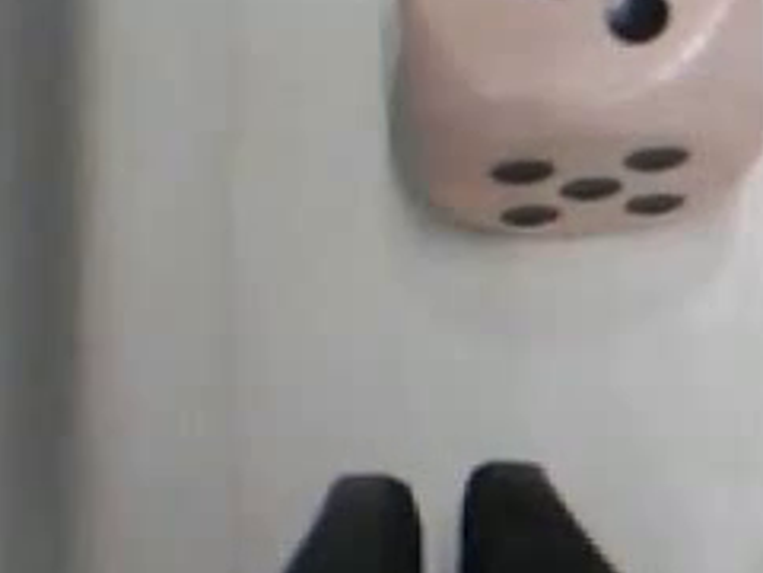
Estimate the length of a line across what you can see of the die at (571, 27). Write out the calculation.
Actual size: about 3.0 cm
Endpoints: (402, 27), (761, 27)
Size in pixels = 761 - 402 = 359 px
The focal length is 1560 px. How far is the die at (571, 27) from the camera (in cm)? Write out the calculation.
Distance = focal length * actual size / size in pixels = 1560 * 3.0 / 359 = 13.0 cm
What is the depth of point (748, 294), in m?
0.150
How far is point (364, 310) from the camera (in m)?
0.156
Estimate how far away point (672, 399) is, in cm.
14.8
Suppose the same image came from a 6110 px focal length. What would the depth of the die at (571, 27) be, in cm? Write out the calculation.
Distance = focal length * actual size / size in pixels = 6110 * 3.0 / 359 = 51.1 cm
